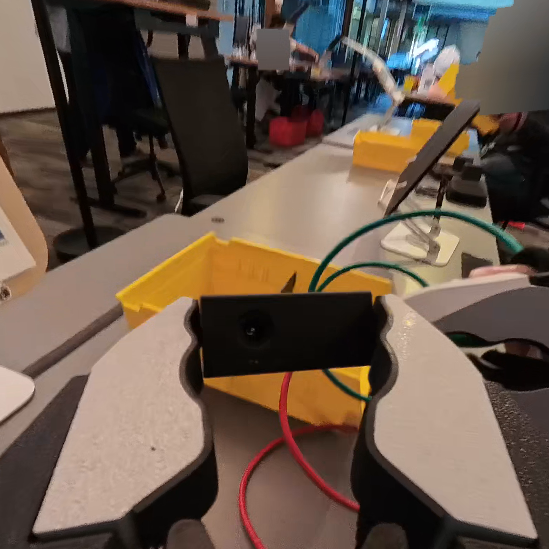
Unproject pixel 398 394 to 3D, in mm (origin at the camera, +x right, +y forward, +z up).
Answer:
(28, 82, -27)

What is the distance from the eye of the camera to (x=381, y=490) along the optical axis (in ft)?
0.211

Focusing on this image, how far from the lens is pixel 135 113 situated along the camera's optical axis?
9.264 ft

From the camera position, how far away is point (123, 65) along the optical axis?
2.792m

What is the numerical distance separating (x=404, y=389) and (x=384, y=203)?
873 mm

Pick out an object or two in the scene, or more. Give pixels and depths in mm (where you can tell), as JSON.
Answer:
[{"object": "red ethernet cord", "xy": [297, 452]}, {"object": "grey table", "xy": [295, 193], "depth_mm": 1252}, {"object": "green ethernet cord", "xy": [433, 213]}, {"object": "yellow bin", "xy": [231, 268], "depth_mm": 607}, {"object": "black switch", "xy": [285, 332], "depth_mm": 120}]

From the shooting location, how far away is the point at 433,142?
0.917 metres

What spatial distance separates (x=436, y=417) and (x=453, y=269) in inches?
35.63

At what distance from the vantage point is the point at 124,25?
2.254 metres

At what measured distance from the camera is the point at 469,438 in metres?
0.070

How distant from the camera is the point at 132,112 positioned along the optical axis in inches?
111.71

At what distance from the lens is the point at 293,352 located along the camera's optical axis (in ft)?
0.397

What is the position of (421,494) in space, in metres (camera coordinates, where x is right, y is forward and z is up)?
(0.025, 0.060, -0.038)
